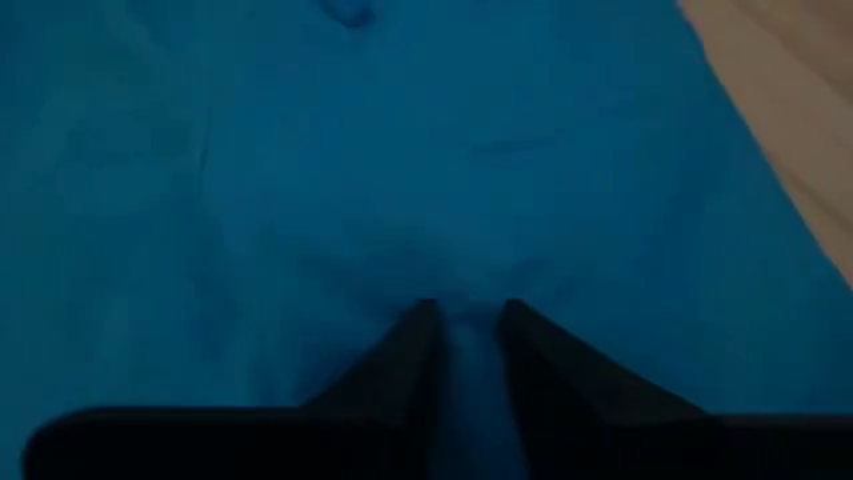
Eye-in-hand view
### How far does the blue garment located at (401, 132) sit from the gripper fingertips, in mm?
60

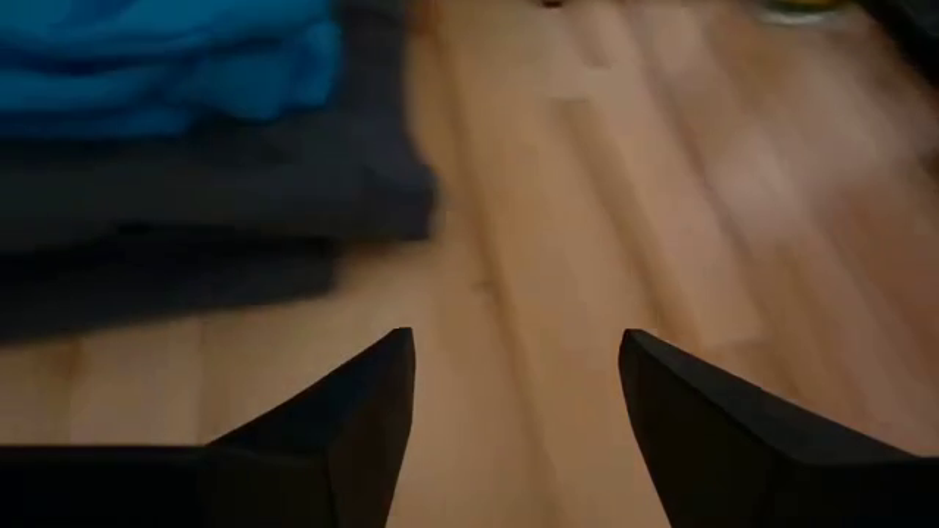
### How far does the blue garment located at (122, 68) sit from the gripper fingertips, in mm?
168

